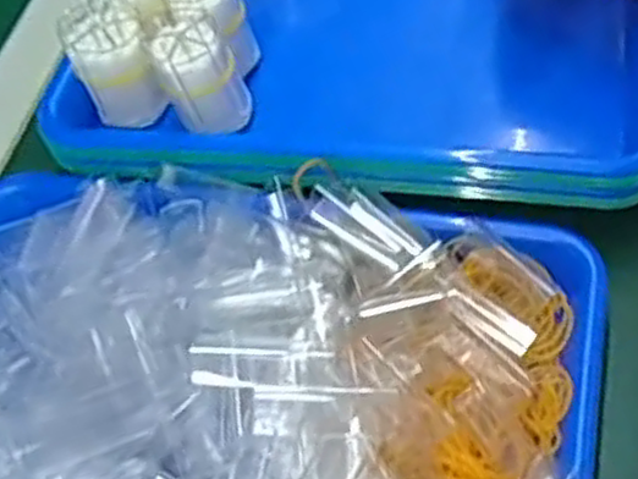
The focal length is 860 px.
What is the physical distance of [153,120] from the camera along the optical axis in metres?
0.502

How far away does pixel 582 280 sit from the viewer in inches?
16.03

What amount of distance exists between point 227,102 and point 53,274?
5.21 inches

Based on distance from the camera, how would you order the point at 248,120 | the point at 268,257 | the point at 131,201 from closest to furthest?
1. the point at 268,257
2. the point at 131,201
3. the point at 248,120

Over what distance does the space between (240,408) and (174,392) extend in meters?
0.027

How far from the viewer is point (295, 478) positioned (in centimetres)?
33.7

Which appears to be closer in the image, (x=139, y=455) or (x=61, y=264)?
(x=139, y=455)

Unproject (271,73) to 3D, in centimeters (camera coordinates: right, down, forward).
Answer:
(-2.6, -9.8, 52.8)

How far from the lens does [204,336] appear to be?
374mm

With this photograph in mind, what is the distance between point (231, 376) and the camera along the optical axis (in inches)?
14.06

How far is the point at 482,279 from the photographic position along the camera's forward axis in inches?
16.47

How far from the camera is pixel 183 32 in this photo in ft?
1.491

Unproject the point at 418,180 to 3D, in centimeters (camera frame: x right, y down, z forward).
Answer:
(5.2, -3.0, 44.3)

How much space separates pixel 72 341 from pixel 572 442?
8.49 inches

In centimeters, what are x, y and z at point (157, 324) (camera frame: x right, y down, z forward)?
(-6.6, 3.6, 38.1)

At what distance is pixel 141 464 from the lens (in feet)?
1.127

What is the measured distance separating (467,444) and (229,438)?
0.098 m

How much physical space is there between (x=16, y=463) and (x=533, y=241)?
24.4 centimetres

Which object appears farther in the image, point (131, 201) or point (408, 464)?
point (131, 201)

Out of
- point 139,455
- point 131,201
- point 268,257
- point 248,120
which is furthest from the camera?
point 248,120

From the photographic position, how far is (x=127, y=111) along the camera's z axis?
0.508m

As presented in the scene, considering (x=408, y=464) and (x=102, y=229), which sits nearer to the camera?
(x=408, y=464)

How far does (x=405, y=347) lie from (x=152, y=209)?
14.5 cm
